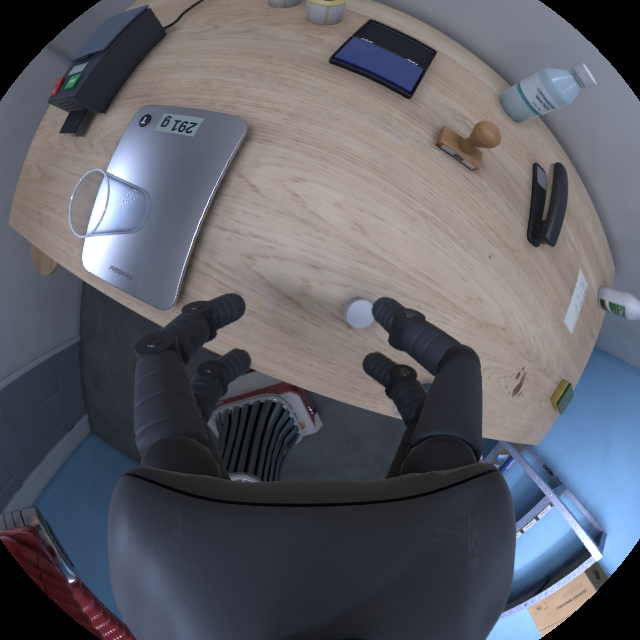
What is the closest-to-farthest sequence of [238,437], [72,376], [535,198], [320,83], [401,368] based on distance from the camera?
[401,368] < [320,83] < [535,198] < [238,437] < [72,376]

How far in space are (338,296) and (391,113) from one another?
228 millimetres

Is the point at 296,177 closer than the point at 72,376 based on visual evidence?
Yes

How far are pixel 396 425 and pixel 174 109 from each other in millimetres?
1724

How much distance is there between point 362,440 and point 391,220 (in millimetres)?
1532

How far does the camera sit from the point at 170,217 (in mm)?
184

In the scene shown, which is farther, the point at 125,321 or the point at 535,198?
the point at 125,321

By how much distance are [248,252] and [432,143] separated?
24.8 cm

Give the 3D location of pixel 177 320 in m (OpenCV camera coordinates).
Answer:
(-0.060, 0.000, 0.086)

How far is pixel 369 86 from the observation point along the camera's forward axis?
17.1cm

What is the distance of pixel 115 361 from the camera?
1.127 meters

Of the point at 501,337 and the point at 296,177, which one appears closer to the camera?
the point at 296,177

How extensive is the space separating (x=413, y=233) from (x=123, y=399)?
76.42 inches

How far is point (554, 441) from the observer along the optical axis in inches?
32.73

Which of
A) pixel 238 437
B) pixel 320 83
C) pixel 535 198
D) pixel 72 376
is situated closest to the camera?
pixel 320 83

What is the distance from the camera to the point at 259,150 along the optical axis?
0.190 m

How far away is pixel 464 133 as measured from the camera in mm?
192

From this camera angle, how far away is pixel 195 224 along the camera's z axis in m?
0.190

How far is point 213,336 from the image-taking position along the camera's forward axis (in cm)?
10.6

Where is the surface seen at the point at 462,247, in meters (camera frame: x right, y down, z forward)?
(0.171, -0.087, 0.235)

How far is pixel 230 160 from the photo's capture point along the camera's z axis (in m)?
0.177

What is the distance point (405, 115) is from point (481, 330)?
0.962ft

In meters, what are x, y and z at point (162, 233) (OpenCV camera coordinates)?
(-0.159, -0.087, 0.188)
